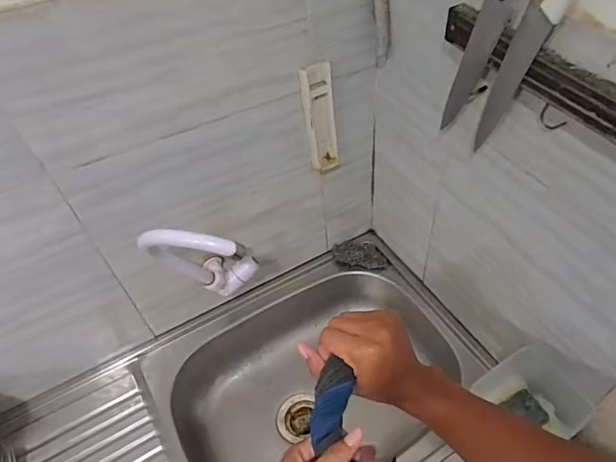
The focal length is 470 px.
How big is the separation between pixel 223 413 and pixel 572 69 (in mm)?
827

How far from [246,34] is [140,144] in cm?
20.6

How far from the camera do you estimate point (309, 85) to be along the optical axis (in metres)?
0.747

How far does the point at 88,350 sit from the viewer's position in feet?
2.924

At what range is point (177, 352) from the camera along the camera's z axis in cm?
94.4

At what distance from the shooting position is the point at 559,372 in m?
0.652

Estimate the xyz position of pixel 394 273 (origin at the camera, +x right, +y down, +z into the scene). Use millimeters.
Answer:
(189, 94, 983)

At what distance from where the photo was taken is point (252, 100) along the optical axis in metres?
0.709

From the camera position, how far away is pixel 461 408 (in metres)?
0.458

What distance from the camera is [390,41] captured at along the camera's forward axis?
73.2cm

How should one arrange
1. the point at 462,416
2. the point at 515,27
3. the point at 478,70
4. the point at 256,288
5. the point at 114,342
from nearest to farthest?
the point at 462,416 → the point at 515,27 → the point at 478,70 → the point at 114,342 → the point at 256,288

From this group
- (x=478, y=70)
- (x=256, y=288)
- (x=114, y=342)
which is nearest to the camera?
(x=478, y=70)

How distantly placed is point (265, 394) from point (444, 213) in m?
0.529

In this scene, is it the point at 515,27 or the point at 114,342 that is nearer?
the point at 515,27

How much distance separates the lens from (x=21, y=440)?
0.807 meters

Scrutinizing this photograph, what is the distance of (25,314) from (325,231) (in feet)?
1.795

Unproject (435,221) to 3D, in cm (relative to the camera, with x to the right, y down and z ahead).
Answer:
(23.0, -1.4, 81.4)

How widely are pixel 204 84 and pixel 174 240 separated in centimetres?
21.0

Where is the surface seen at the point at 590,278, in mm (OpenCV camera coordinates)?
(358, 60, 547)

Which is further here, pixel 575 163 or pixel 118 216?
pixel 118 216

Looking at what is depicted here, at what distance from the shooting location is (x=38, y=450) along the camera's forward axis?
80.0 cm

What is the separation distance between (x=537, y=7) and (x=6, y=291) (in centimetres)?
82.7

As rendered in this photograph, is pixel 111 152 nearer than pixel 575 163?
No
